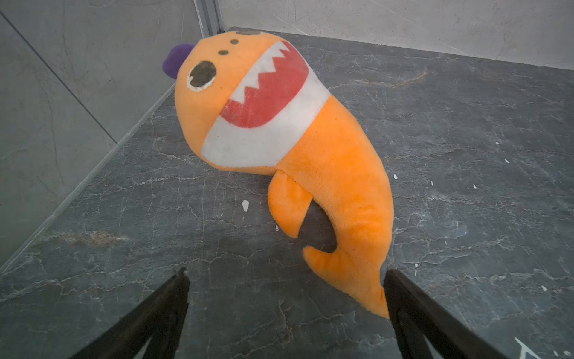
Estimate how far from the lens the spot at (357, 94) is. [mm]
263 mm
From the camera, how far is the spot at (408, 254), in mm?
151 mm
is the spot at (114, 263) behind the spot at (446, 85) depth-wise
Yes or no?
no
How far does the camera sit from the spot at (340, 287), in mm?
134 mm
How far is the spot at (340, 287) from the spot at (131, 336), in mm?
113 mm
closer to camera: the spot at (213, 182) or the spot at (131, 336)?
the spot at (131, 336)
